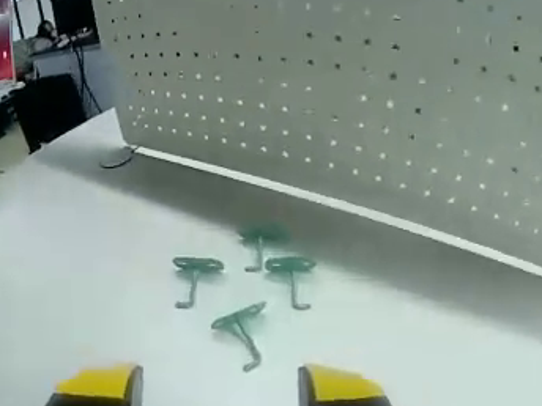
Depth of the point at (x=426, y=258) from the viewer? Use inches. Estimated at 11.8 in.
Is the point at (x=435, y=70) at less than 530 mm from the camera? Yes
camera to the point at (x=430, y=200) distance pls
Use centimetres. The point at (x=430, y=200) sits about 30.4 cm away.
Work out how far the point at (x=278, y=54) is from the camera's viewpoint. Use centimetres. Close to 29.3 cm.
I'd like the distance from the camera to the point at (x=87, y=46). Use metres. The camera is 1.980 m from the point at (x=87, y=46).
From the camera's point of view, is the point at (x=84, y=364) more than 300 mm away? No
